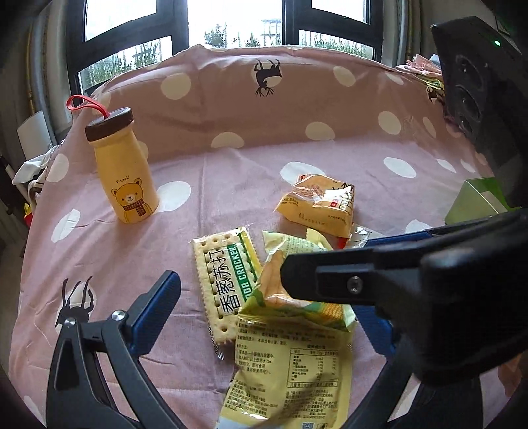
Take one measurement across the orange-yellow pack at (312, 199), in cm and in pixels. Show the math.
True span ≈ 6.9 cm
Edges: (290, 191), (353, 215)
Apparent span = √((353 - 290)² + (215 - 191)²) = 67 px
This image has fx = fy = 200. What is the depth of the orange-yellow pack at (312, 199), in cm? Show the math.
Depth = focal length × true span / apparent span = 200 × 6.9 / 67 = 20.6 cm
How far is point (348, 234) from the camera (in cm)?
18.6
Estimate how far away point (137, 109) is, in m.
0.32
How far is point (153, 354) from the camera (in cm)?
11.2
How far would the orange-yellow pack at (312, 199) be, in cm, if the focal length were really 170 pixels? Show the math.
Depth = focal length × true span / apparent span = 170 × 6.9 / 67 = 17.5 cm
